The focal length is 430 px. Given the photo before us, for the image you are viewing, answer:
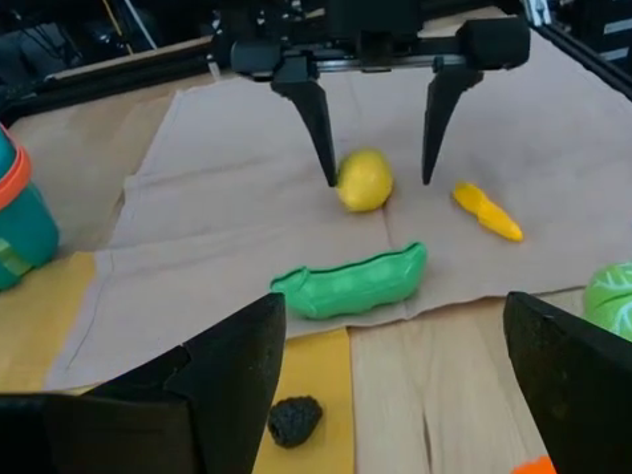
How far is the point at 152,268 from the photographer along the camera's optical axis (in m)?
0.336

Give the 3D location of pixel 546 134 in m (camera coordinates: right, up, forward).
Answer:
(0.192, 0.085, 0.341)

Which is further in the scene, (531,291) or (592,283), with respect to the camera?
(531,291)

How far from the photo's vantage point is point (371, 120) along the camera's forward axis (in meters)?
0.425

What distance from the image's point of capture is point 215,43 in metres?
0.641

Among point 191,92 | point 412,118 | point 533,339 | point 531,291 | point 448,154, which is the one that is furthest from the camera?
point 191,92

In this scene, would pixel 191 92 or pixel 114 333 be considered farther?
pixel 191 92

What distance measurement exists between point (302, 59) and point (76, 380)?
0.797 feet

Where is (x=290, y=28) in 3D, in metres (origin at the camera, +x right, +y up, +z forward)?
(-0.035, 0.296, 0.616)

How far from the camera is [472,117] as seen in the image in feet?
1.265

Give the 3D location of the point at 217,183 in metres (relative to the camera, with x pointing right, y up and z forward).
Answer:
(-0.089, 0.049, 0.404)

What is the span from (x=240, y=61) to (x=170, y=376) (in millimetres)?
246

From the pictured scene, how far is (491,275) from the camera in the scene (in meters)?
0.252

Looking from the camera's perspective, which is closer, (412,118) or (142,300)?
(142,300)

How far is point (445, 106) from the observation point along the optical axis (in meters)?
0.272

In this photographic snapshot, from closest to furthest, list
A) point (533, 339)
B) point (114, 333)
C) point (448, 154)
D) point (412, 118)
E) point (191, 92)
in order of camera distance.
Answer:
1. point (533, 339)
2. point (114, 333)
3. point (448, 154)
4. point (412, 118)
5. point (191, 92)

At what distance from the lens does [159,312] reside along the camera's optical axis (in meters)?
0.300

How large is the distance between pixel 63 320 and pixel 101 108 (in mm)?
405

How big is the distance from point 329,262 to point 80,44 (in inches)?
91.39

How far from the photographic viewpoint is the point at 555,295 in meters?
0.232

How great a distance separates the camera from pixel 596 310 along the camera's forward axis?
0.624ft

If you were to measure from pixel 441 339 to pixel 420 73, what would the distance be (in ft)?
1.133

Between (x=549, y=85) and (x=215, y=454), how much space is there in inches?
17.49
